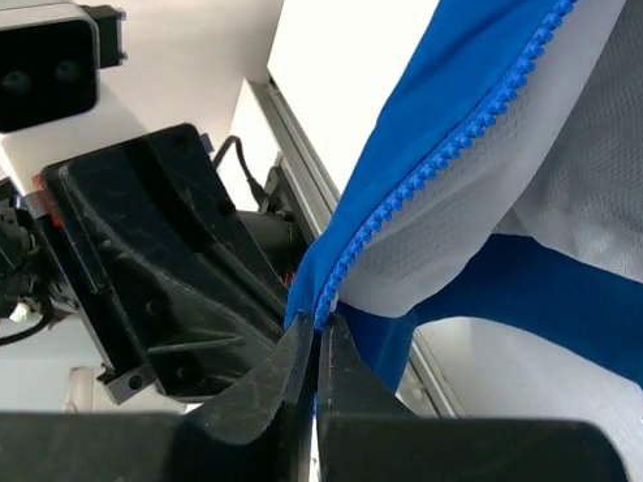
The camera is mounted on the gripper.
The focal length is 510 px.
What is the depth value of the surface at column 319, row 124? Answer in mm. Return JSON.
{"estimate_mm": 473}

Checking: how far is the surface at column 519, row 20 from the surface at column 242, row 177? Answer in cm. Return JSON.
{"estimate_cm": 55.8}

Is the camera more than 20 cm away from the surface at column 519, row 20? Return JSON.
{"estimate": false}

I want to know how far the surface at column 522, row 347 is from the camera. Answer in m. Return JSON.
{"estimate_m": 0.236}

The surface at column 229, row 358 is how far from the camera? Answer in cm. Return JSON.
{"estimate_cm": 18.1}

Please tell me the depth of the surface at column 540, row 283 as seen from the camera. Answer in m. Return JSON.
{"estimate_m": 0.214}

